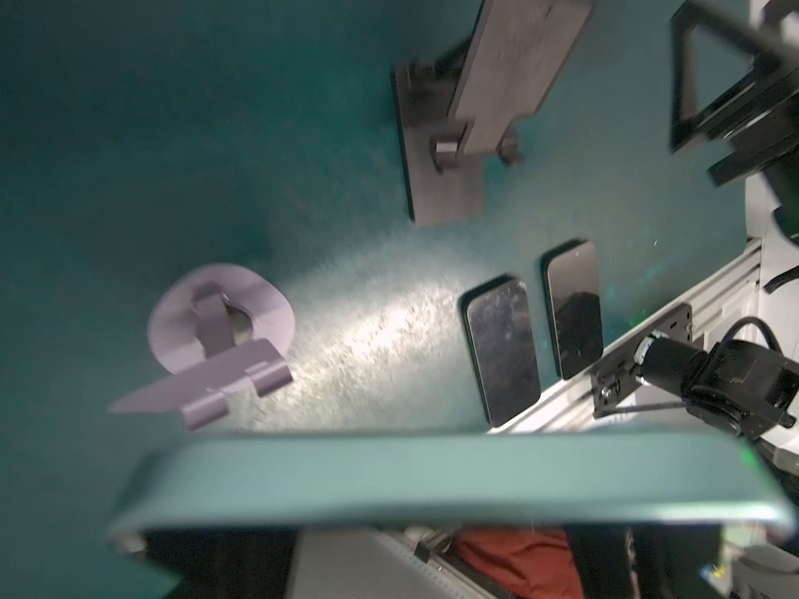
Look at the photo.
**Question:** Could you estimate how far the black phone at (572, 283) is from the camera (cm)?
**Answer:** About 36.9cm from the camera.

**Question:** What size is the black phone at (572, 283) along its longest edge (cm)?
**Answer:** 14.7cm.

